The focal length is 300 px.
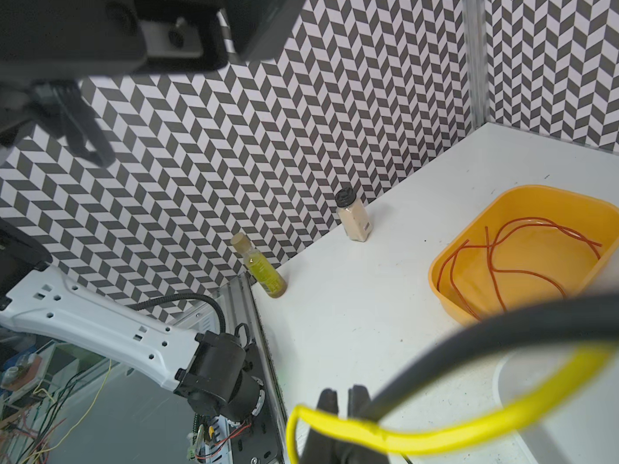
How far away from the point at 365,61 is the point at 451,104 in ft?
0.88

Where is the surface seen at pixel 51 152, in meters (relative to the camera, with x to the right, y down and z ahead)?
(-0.426, -0.123, 0.519)

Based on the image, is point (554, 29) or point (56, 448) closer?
point (554, 29)

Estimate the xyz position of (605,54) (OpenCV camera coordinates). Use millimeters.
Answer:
(498, -283, 465)

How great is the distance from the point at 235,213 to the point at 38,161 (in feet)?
1.09

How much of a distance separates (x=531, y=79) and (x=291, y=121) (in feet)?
1.72

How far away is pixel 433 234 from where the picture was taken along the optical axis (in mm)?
585

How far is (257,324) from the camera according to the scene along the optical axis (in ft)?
1.97

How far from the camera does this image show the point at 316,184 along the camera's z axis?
707 millimetres

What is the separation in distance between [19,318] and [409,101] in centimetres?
75.1

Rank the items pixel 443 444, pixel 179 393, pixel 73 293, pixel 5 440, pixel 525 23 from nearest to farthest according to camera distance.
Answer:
pixel 443 444 < pixel 73 293 < pixel 179 393 < pixel 525 23 < pixel 5 440

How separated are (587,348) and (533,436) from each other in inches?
14.18

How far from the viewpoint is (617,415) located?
28.1 cm

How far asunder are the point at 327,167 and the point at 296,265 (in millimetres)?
234

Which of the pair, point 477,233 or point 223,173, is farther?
point 223,173

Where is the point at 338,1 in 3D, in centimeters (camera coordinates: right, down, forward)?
(5.8, -40.9, 56.0)

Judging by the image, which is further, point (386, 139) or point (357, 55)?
point (386, 139)

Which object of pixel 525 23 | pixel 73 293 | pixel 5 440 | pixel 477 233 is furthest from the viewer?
pixel 5 440

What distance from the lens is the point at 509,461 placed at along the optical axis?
0.978 feet

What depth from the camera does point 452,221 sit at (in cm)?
59.2

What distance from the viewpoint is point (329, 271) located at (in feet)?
2.13

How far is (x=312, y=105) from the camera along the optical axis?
0.63 m

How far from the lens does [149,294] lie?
698 millimetres
